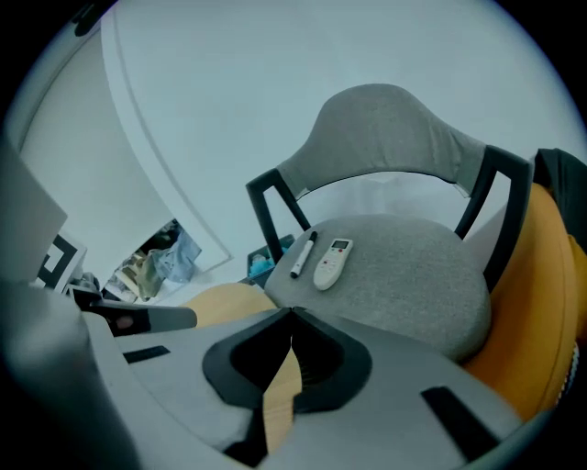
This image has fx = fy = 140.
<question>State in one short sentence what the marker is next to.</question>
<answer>The marker is next to a white remote control.</answer>
<question>how far away is the black marker at x=302, y=255 from the camera in this shot
In centimetres, please.</question>
<answer>30.4 centimetres</answer>
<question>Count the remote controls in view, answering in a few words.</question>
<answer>One remote control.</answer>
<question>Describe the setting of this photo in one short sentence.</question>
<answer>It is an indoor room with pale walls and furniture.</answer>
